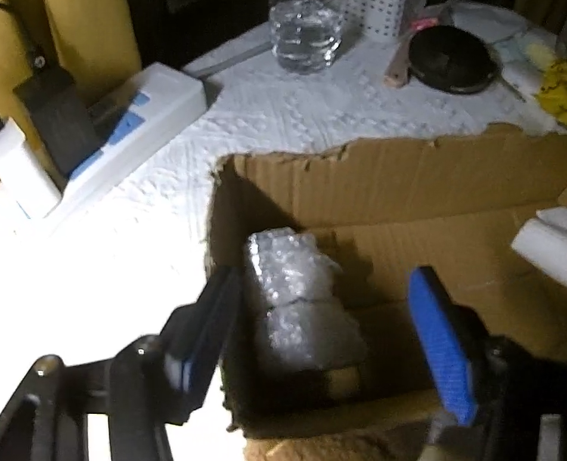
Input: Can you tell how far point (222, 173) is from the camera? I need it in metres. Leave out the unit.
Output: 0.174
Input: How far into the scene is point (465, 204), counting from the camera? I need it in metres. Leave out the unit.
Output: 0.226
Input: Which one is closer up, point (236, 411) or point (68, 111)?
Output: point (236, 411)
